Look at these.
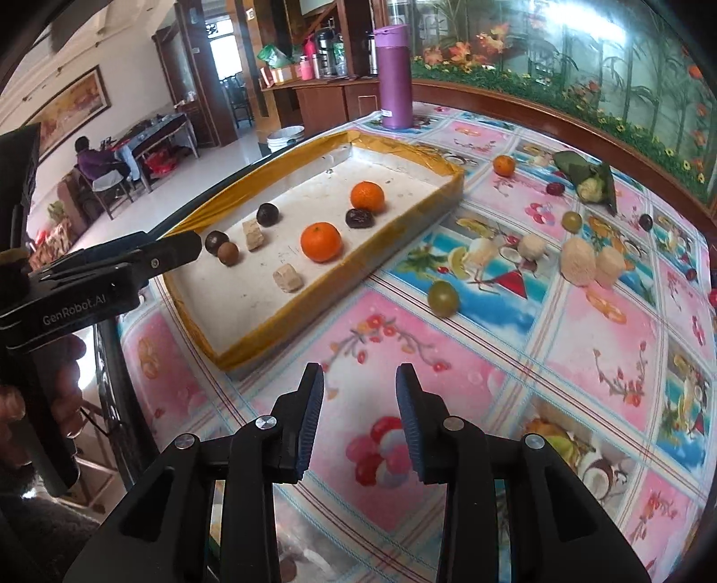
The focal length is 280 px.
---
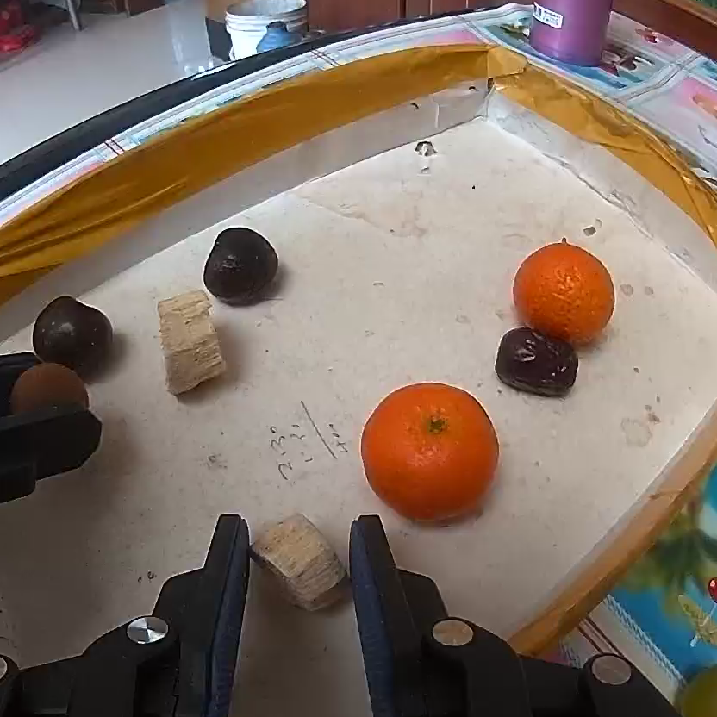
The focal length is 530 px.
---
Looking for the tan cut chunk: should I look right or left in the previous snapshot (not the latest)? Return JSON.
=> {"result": "right"}
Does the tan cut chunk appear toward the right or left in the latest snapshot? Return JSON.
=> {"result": "left"}
